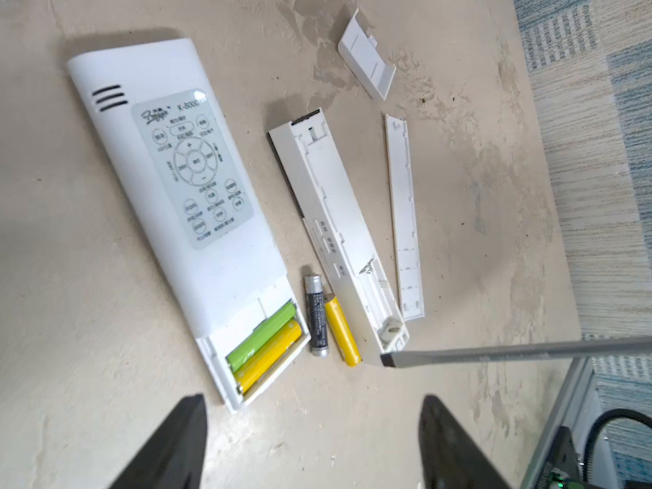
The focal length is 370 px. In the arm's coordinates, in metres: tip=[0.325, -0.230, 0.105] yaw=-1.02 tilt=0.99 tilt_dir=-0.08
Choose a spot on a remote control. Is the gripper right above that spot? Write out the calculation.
Remote control: pixel (195, 203)
Going straight down, the gripper lands at: (165, 378)
Gap right in the picture ≈ -0.002 m
Gap up in the picture ≈ 0.067 m
Picture right, in the arm's axes = (cos(yaw), sin(yaw)) = (cos(-1.02), sin(-1.02)) = (0.523, -0.852)
Picture up, in the arm's axes = (-sin(yaw), cos(yaw)) = (0.852, 0.523)
Move = gap right * picture right + gap up * picture up = -0.002 * (0.523, -0.852) + 0.067 * (0.852, 0.523) = (0.056, 0.037) m
New position = tip + move = (0.325, -0.230) + (0.056, 0.037) = (0.381, -0.193) m
Distance to move = sqrt(0.056^2 + 0.037^2) = 0.067 m
Lined up (within 0.02 m)? 0.067 >= 0.02, so no
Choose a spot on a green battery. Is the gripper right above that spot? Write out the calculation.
Green battery: pixel (262, 337)
Going straight down, the gripper lands at: (165, 378)
Gap right in the picture ≈ 0.041 m
Gap up in the picture ≈ 0.015 m
Picture right, in the arm's axes = (cos(yaw), sin(yaw)) = (cos(-1.02), sin(-1.02)) = (0.523, -0.852)
Picture up, in the arm's axes = (-sin(yaw), cos(yaw)) = (0.852, 0.523)
Move = gap right * picture right + gap up * picture up = 0.041 * (0.523, -0.852) + 0.015 * (0.852, 0.523) = (0.034, -0.027) m
New position = tip + move = (0.325, -0.230) + (0.034, -0.027) = (0.359, -0.257) m
Distance to move = sqrt(0.034^2 + (-0.027)^2) = 0.043 m
Lined up (within 0.02 m)? 0.043 >= 0.02, so no
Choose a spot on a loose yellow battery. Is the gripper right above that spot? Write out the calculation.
Loose yellow battery: pixel (343, 328)
Going straight down, the gripper lands at: (165, 378)
Gap right in the picture ≈ 0.099 m
Gap up in the picture ≈ 0.016 m
Picture right, in the arm's axes = (cos(yaw), sin(yaw)) = (cos(-1.02), sin(-1.02)) = (0.523, -0.852)
Picture up, in the arm's axes = (-sin(yaw), cos(yaw)) = (0.852, 0.523)
Move = gap right * picture right + gap up * picture up = 0.099 * (0.523, -0.852) + 0.016 * (0.852, 0.523) = (0.065, -0.076) m
New position = tip + move = (0.325, -0.230) + (0.065, -0.076) = (0.390, -0.306) m
Distance to move = sqrt(0.065^2 + (-0.076)^2) = 0.100 m
Lined up (within 0.02 m)? 0.100 >= 0.02, so no
